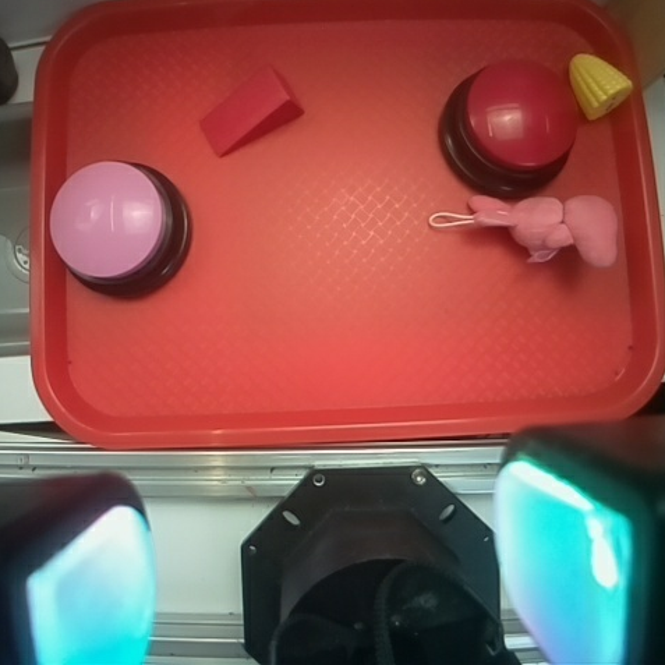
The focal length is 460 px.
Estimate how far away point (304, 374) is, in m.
0.29
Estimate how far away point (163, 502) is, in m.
0.29
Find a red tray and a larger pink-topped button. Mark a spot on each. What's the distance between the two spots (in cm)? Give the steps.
Red tray: pixel (318, 319), depth: about 29.5 cm
Larger pink-topped button: pixel (110, 218), depth: about 26.9 cm
Offset in the image plane: about 13.7 cm
Depth offset = 29.5 - 26.9 = 2.6 cm
Total distance = sqrt(offset in the image plane^2 + depth offset^2) = sqrt(13.7^2 + 2.6^2) = 13.9 cm
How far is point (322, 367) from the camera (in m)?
0.29
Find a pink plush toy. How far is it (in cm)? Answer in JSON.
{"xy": [544, 225], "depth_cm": 27.1}
